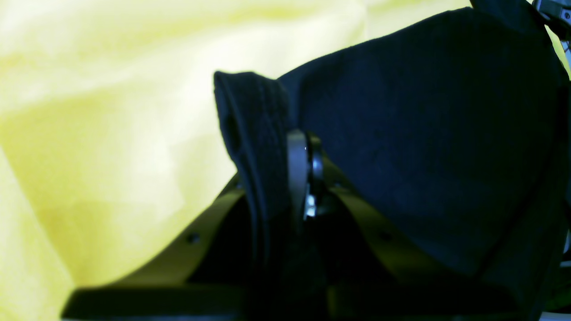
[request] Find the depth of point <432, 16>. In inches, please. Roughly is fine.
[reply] approx. 10 inches
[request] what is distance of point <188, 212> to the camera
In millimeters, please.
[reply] approx. 126 millimeters
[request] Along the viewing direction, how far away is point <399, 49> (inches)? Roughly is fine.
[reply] approx. 9 inches
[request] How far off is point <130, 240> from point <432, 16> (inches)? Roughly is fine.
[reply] approx. 13 inches
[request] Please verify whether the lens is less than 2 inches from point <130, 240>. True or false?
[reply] false
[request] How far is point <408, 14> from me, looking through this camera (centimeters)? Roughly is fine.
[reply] approx. 24 centimeters
